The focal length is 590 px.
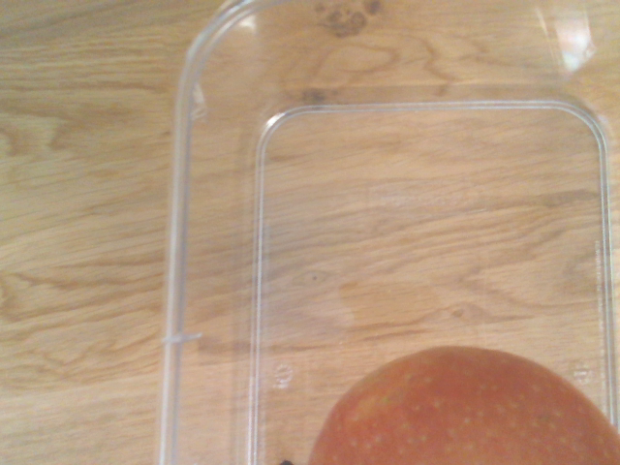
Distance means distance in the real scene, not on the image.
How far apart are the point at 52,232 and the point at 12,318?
0.136ft

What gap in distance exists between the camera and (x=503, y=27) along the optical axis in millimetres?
270

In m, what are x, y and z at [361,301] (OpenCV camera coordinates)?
(0.022, 0.033, 0.260)

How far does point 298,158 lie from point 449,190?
69mm

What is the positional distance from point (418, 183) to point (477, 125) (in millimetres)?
37

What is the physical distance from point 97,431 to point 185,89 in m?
0.157

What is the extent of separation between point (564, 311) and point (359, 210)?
0.099 m

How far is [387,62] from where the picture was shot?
0.891ft

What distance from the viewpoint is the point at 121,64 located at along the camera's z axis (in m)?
0.273

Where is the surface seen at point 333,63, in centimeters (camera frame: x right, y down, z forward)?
(1.0, -7.6, 27.2)

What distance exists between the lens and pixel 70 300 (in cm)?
26.5

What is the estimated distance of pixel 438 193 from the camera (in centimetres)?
26.4

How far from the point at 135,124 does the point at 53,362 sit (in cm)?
11.2

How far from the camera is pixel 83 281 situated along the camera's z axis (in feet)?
0.869

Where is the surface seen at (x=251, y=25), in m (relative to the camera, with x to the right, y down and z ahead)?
(-0.028, -0.093, 0.273)

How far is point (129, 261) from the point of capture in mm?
265

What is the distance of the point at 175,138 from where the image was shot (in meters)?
0.270

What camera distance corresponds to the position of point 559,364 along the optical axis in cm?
25.7
